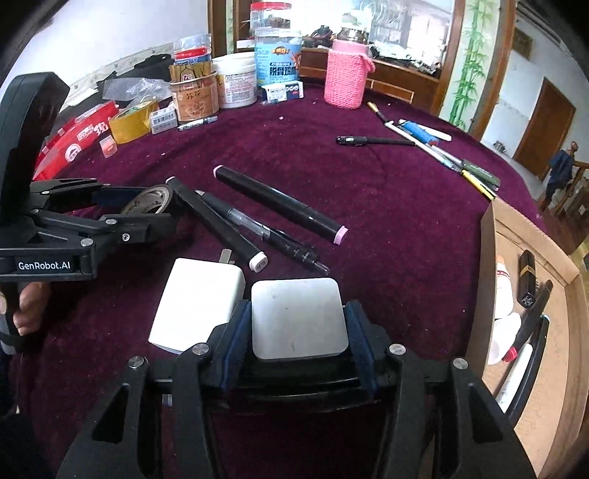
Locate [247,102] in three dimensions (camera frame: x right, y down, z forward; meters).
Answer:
(-0.090, -0.275, 0.353)

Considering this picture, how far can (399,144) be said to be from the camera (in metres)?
0.30

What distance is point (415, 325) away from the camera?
136 mm

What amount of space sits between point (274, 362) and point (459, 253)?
0.622 ft

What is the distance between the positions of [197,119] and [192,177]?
0.580 ft

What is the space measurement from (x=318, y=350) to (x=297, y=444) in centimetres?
5.9

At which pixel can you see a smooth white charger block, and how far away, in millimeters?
[297, 318], 113 millimeters

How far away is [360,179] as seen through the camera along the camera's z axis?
0.23m

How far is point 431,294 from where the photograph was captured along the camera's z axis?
0.15 metres

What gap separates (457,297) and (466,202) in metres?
0.16

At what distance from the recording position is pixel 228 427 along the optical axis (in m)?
0.09

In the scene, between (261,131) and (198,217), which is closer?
(198,217)

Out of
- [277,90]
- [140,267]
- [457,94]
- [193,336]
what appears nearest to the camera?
[193,336]

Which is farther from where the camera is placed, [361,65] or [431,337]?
[361,65]

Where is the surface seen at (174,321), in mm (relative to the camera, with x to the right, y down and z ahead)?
(-65, 39, 104)

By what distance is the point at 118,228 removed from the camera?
4.02 inches

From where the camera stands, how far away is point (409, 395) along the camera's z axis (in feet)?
0.17

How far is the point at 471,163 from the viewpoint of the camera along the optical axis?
0.26m
